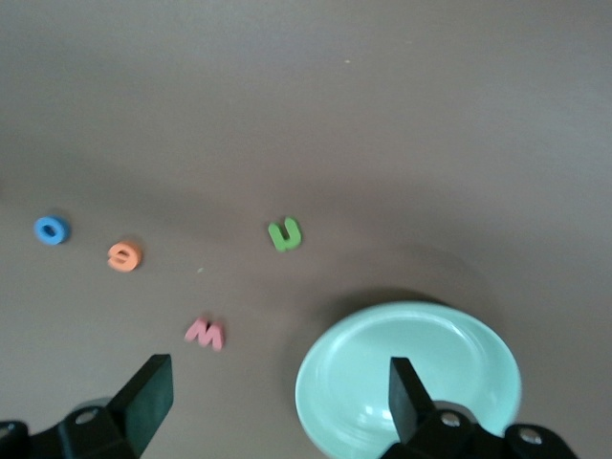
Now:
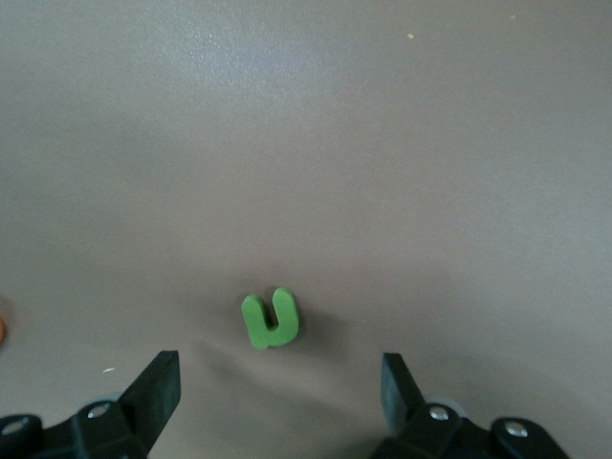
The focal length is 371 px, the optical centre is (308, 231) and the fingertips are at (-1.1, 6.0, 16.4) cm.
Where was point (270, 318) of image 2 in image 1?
[284, 233]
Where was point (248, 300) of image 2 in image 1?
[271, 226]
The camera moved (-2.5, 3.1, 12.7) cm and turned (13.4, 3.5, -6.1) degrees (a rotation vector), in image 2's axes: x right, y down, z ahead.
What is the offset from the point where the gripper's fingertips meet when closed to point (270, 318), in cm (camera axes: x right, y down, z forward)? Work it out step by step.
Same point in image 1: (284, 233)
Lens distortion: small
Without the rotation = (284, 233) rotated by (-13.4, -3.5, 6.1) degrees = (255, 318)
Shift in x = 255 - 270 = -15 px
Pixels from centre = 255 - 308 = -53 px
Depth = (focal length · move right - pixels from centre · move ahead) / shift = (371 · (-2.5) - (-53) · 12.7) / (-15) = (-927.5 - (-673.1)) / (-15) = -254.4 / (-15) = 17.0 cm
Right of the camera = (x - centre x) · depth / focal length = (270 - 308) · 17.0 / 371 = -1.7 cm
Down from the camera = (y - centre y) · depth / focal length = (318 - 231) · 17.0 / 371 = 4.0 cm
From the fingertips = (right, down, depth) - fingertips = (-1.7, 4.0, 17.0) - (-1.1, 6.0, 16.4) = (-0.6, -2.0, 0.6) cm
Between the fingers? no
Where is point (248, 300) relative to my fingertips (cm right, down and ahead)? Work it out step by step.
Same point in image 1: (271, 226)
Lens distortion: small
Without the rotation = (271, 226) rotated by (-13.4, -3.5, 6.1) degrees = (243, 309)
Shift in y = 309 - 300 = 9 px, too small to triangulate
Depth by eye ≈ 17.1 cm
Right of the camera = (x - centre x) · depth / focal length = (248 - 308) · 17.1 / 371 = -2.8 cm
Down from the camera = (y - centre y) · depth / focal length = (300 - 231) · 17.1 / 371 = 3.2 cm
From the fingertips = (right, down, depth) - fingertips = (-2.8, 3.2, 17.1) - (-1.1, 6.0, 16.4) = (-1.7, -2.8, 0.7) cm
Between the fingers? no
